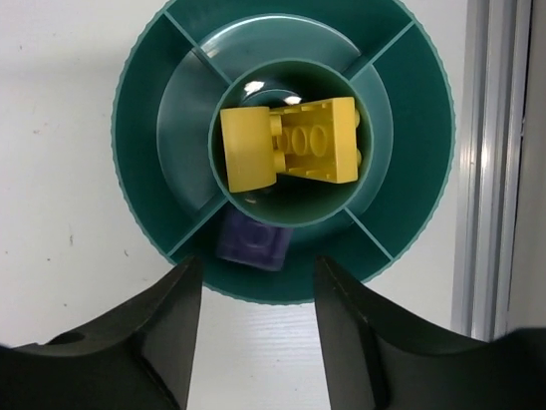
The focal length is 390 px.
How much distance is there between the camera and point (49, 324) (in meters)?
0.276

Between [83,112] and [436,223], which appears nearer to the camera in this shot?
[83,112]

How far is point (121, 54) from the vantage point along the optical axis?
0.800 feet

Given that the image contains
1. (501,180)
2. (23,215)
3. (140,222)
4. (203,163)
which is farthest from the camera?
(501,180)

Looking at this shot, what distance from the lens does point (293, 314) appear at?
28.5 cm

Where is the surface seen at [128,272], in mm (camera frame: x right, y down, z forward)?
(-102, 47, 272)

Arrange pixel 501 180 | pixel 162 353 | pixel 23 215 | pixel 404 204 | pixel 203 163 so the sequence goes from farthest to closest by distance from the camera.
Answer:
pixel 501 180 > pixel 23 215 > pixel 203 163 > pixel 404 204 > pixel 162 353

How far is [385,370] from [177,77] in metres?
0.203

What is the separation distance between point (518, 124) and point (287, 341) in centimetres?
23.1

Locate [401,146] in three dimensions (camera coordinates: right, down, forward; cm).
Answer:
(6.9, -3.2, 21.2)

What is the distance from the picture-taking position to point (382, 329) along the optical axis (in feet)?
0.251

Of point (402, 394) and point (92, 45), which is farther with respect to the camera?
point (92, 45)

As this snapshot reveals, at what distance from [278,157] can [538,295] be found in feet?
0.838

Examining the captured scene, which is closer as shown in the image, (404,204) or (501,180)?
(404,204)

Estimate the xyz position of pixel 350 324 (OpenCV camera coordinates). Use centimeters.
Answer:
(1.7, 2.6, 8.7)

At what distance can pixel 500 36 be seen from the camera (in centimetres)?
27.1

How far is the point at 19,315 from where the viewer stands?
0.273 metres

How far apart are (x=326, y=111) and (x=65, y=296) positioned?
23.2cm

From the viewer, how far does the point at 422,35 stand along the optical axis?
0.163 metres

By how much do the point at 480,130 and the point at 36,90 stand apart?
0.988ft

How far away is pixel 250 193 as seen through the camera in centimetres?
16.8

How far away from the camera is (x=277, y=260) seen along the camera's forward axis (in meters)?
0.196

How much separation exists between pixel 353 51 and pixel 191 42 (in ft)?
0.313
